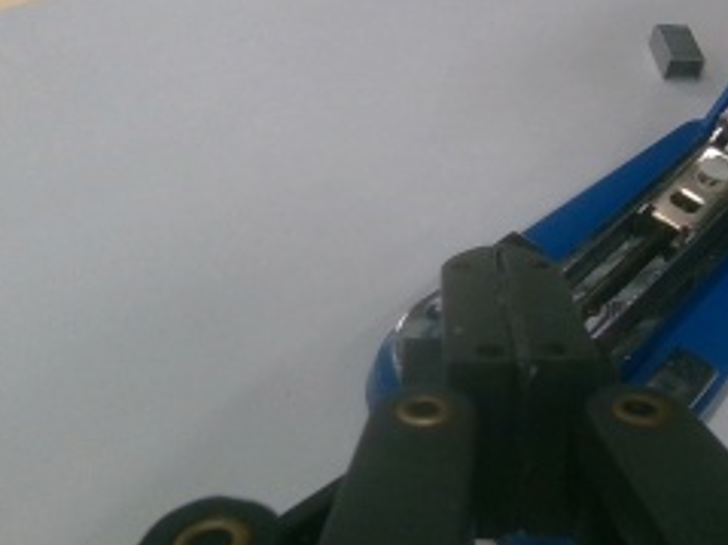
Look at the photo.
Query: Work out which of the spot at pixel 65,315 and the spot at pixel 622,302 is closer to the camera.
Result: spot at pixel 622,302
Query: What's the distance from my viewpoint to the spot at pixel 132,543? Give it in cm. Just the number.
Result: 12.3
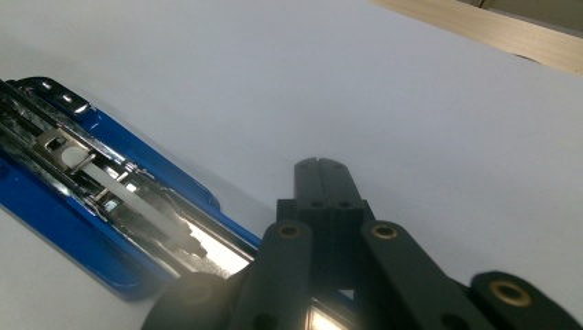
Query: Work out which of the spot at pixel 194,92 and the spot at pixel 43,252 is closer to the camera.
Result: spot at pixel 43,252
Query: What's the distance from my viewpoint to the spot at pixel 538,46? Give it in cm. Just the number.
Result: 24.8
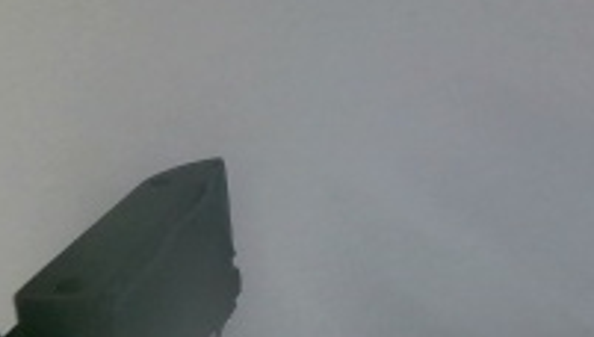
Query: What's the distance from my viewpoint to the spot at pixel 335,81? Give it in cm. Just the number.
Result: 18.8
